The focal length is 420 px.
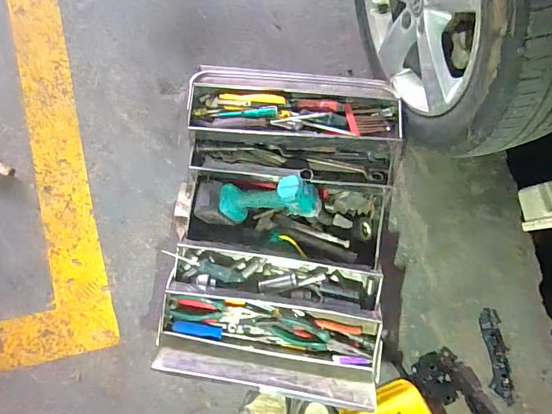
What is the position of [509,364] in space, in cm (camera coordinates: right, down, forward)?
(51.0, 34.5, 93.0)

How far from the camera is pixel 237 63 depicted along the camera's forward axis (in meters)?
1.043

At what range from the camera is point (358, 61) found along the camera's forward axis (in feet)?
3.354

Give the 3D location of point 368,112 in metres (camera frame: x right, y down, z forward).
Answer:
(0.186, -0.192, 0.850)

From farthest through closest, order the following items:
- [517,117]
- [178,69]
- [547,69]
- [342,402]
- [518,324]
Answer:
[178,69] > [518,324] > [342,402] > [517,117] > [547,69]

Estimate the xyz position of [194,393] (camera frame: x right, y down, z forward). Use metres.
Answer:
(-0.190, 0.434, 0.961)

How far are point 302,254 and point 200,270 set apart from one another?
21.6cm

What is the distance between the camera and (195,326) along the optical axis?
82.8 centimetres

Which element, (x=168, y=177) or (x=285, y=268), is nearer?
(x=285, y=268)

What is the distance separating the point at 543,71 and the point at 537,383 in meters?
0.712

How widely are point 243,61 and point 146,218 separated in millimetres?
458

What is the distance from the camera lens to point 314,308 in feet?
2.748

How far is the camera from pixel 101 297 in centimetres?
97.6

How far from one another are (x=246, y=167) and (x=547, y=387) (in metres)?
0.808

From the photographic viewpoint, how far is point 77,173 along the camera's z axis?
1.016m

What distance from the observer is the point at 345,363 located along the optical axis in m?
0.796

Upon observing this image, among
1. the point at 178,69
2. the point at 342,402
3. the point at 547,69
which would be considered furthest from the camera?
the point at 178,69

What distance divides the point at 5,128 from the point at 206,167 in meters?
0.581

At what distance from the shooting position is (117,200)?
3.293 ft

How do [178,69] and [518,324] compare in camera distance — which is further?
[178,69]

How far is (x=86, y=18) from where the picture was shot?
41.23 inches

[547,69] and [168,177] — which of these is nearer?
[547,69]

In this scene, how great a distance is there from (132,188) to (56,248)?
0.234m
